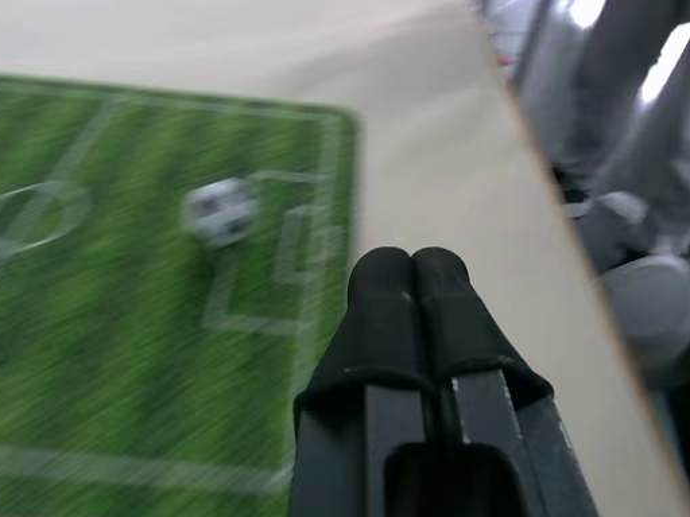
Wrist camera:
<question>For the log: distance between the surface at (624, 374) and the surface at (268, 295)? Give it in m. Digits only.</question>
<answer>0.120</answer>
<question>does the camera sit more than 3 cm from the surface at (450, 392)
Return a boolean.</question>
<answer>True</answer>
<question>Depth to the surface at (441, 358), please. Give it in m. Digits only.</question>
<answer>0.068</answer>
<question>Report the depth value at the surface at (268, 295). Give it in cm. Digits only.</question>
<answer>18.5</answer>
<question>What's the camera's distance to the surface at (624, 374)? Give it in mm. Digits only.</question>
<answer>167</answer>
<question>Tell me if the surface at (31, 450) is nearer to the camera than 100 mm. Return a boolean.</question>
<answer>False</answer>
